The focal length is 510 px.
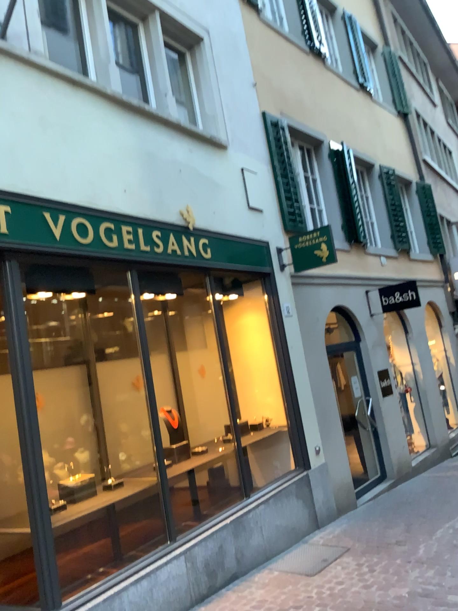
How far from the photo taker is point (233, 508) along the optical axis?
15.2 ft

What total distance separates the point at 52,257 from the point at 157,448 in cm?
186

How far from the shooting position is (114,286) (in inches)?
165

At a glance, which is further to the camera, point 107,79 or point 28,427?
point 107,79

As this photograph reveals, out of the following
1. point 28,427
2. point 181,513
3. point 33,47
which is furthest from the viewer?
point 181,513

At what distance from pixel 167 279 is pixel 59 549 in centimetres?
236

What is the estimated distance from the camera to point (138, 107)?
4699mm

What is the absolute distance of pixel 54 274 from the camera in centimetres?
372

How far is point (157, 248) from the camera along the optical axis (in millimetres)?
4527

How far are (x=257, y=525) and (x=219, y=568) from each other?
66cm

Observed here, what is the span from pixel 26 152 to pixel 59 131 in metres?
0.42

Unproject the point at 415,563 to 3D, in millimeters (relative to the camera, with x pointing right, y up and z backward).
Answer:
(1531, -2161, -4176)

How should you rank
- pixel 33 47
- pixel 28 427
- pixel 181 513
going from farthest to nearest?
pixel 181 513 > pixel 33 47 > pixel 28 427

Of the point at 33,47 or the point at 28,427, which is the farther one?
the point at 33,47

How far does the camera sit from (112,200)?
4.16 meters

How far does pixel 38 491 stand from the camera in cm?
314

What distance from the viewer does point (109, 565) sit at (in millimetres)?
3924

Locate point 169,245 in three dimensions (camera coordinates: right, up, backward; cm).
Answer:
(-53, 48, -466)

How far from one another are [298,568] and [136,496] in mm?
1602

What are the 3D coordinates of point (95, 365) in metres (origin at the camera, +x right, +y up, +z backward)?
(-1.19, -0.59, -4.57)

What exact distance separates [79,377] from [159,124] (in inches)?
98.0

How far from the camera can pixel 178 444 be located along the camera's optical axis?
4.78 m
